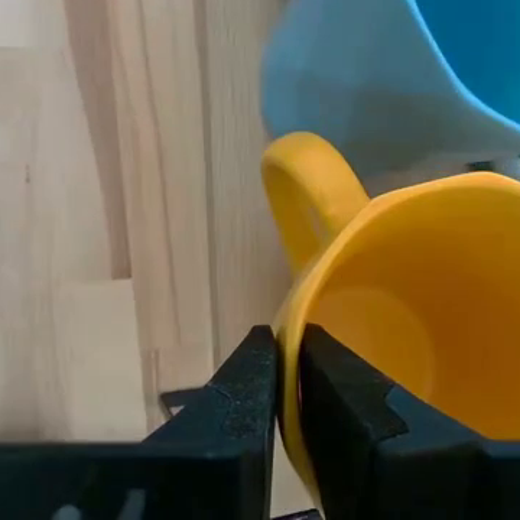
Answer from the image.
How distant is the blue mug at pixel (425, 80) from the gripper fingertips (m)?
0.073
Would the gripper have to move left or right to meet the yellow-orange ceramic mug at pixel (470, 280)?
right
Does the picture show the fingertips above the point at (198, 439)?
yes
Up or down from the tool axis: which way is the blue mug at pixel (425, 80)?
up
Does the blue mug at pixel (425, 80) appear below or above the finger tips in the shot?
above
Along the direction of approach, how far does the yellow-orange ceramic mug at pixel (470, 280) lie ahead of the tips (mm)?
21
